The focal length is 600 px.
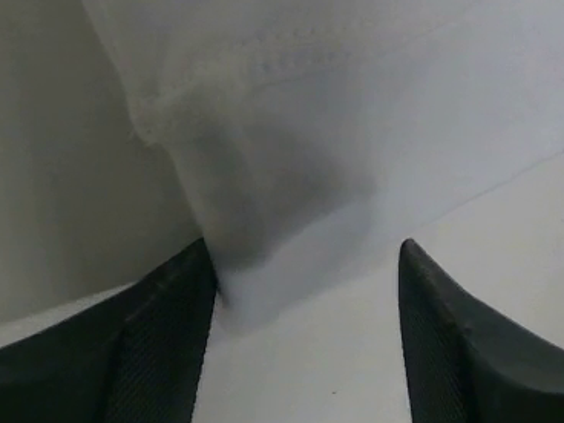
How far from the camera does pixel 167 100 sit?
124 mm

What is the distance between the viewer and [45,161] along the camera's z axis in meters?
0.120

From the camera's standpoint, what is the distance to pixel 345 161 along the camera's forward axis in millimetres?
159

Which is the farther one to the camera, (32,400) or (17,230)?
(17,230)

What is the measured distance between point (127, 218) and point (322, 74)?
0.181ft

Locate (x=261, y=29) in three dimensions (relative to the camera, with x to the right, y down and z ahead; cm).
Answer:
(-0.4, -3.8, 12.6)

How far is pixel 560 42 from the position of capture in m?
0.177

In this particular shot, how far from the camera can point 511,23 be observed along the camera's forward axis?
6.38 inches

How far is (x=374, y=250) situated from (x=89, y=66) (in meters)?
0.105

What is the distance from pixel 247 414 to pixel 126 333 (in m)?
0.120

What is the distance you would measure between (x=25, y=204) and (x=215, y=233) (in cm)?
4.5

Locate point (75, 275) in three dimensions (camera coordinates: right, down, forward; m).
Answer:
(-0.045, 0.014, 0.138)

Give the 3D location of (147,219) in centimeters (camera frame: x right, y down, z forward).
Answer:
(-3.0, 0.2, 13.9)

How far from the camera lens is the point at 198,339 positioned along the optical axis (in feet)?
0.424

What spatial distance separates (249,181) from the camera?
0.482 ft

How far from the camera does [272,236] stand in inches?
6.33

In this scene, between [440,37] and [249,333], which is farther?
[249,333]

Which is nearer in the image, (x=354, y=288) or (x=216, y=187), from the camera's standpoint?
(x=216, y=187)

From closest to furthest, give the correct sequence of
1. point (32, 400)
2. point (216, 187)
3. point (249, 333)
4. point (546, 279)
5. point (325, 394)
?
1. point (32, 400)
2. point (216, 187)
3. point (249, 333)
4. point (325, 394)
5. point (546, 279)

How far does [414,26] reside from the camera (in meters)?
0.146

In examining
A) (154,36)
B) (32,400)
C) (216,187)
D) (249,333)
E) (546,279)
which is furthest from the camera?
(546,279)

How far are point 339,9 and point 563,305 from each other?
21.4cm

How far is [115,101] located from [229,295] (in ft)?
0.216
